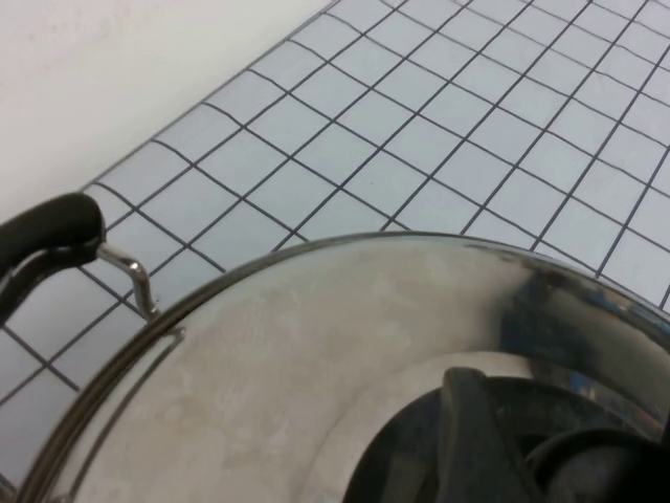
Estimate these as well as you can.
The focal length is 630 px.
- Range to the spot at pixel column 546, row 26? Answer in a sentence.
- The depth of the spot at pixel column 546, row 26 is 0.532 m.
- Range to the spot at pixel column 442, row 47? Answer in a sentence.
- The depth of the spot at pixel column 442, row 47 is 0.499 m.
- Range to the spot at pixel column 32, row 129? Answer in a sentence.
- The depth of the spot at pixel column 32, row 129 is 0.337 m.
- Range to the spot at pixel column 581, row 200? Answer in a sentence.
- The depth of the spot at pixel column 581, row 200 is 0.411 m.
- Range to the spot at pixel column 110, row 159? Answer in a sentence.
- The depth of the spot at pixel column 110, row 159 is 0.397 m.
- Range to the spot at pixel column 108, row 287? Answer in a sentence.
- The depth of the spot at pixel column 108, row 287 is 0.337 m.
